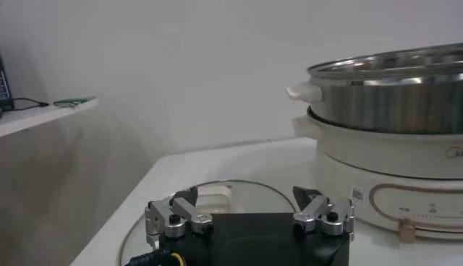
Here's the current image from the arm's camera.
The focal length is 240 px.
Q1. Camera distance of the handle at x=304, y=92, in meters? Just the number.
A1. 0.351

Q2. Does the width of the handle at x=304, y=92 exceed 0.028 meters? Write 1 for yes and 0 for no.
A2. 1

